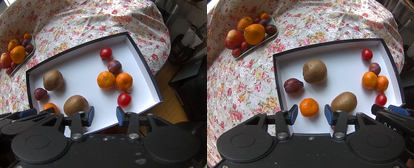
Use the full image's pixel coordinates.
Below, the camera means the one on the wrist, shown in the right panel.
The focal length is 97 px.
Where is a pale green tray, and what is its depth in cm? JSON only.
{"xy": [269, 34], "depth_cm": 26.1}
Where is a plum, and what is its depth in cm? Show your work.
Position in the image: (293, 85)
Opposite edges: (283, 87), (303, 83)
Apparent size = sqrt((303 - 283)^2 + (87 - 83)^2) = 20 px
Real size ≈ 4.3 cm
Depth = focal length * real size / apparent size = 97 * 4.3 / 20 = 20.9 cm
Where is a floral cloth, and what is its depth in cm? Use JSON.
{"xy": [323, 23], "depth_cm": 27.4}
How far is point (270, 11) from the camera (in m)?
0.28
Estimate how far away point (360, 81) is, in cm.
22.8
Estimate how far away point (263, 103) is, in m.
0.22
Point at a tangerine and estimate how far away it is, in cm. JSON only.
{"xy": [309, 107], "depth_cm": 18.5}
